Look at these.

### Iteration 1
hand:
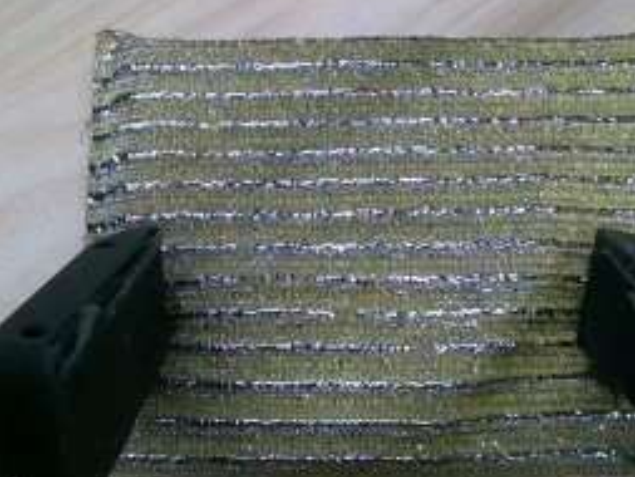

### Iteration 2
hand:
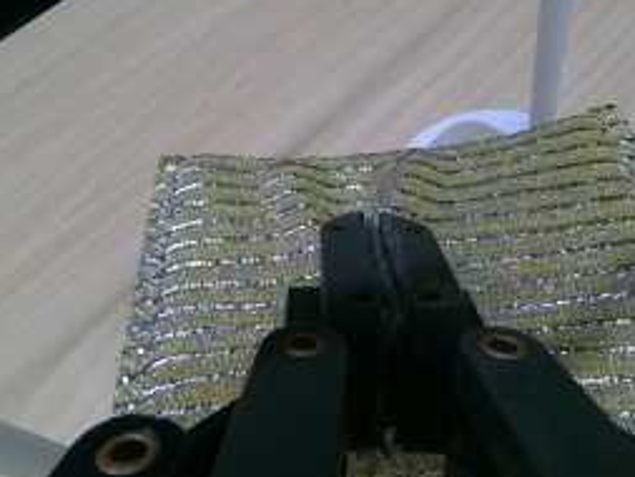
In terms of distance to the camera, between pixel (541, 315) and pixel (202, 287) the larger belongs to pixel (202, 287).
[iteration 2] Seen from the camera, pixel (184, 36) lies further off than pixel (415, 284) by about 0.205m.
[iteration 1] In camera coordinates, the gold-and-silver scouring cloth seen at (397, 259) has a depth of 0.113m.
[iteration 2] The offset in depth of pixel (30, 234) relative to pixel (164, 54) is -0.048m.
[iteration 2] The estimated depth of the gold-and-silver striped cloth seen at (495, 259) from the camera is 0.127m.
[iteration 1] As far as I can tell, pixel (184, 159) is 0.119m from the camera.
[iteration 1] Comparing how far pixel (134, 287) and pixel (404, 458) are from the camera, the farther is pixel (404, 458).
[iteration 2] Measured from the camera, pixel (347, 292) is 0.083m away.
